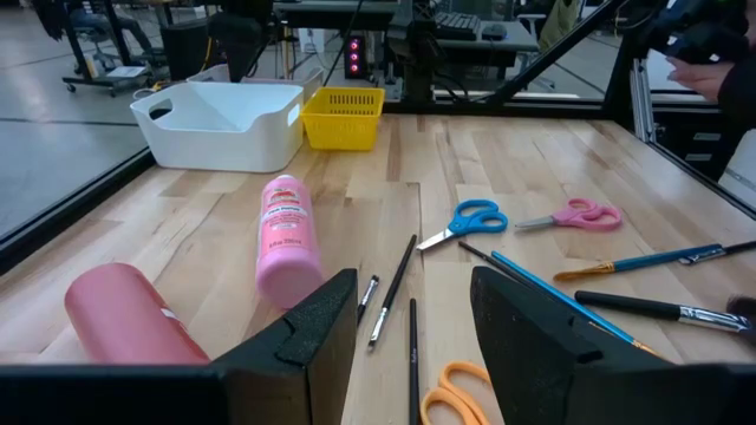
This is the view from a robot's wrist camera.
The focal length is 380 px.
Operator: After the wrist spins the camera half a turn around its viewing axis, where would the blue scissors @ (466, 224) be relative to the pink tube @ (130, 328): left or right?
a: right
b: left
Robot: b
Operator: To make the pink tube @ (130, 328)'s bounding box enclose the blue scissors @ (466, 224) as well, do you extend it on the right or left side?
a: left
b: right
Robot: b
